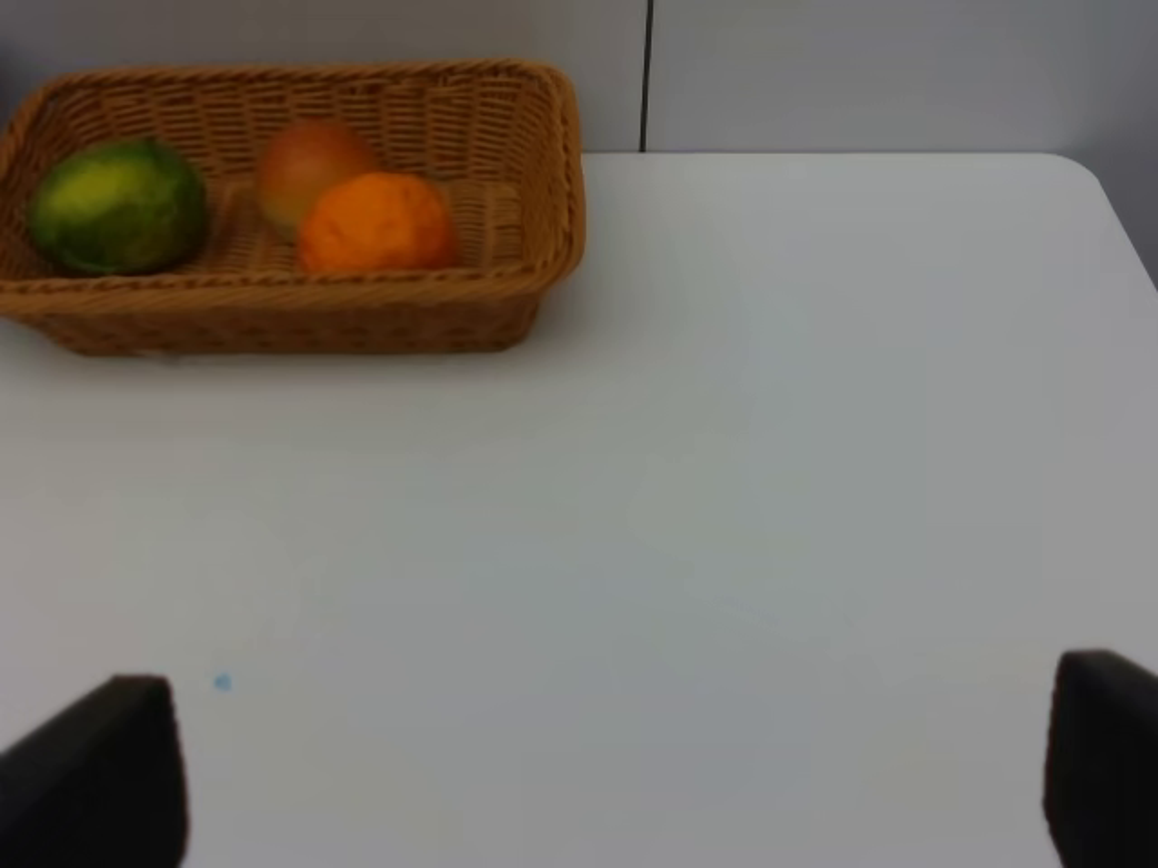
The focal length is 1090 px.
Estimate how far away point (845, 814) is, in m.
0.386
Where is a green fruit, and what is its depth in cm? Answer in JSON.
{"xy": [122, 208], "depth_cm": 51.6}
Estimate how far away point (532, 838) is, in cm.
38.1
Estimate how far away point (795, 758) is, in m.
0.399
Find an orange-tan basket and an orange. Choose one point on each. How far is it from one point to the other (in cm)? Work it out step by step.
Orange-tan basket: pixel (489, 127), depth ≈ 61.0 cm
Orange: pixel (380, 221), depth ≈ 49.6 cm
Difference across the image ≈ 8.5 cm
Depth difference = 61.0 - 49.6 = 11.4 cm
Total distance = sqrt(difference across the image^2 + depth difference^2) = sqrt(8.5^2 + 11.4^2) = 14.2 cm
